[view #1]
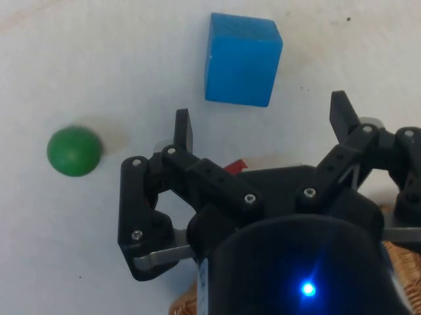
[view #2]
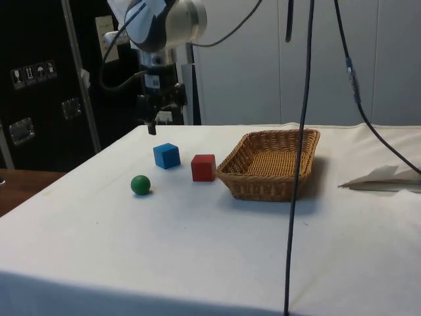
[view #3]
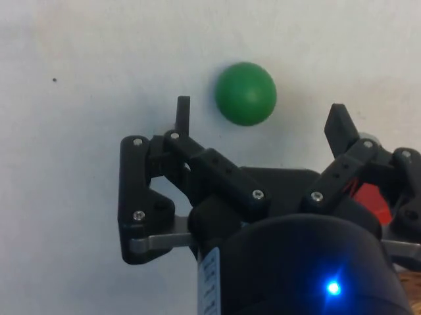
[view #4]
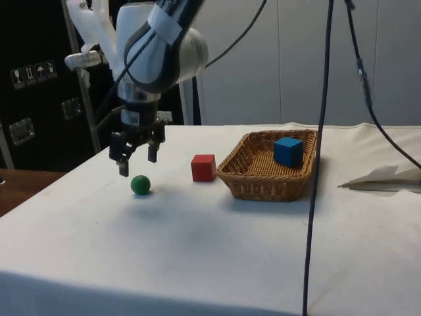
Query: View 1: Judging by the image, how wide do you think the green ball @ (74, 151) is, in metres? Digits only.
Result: 0.046
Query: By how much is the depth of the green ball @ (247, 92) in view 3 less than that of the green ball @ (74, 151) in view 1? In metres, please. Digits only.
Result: 0.074
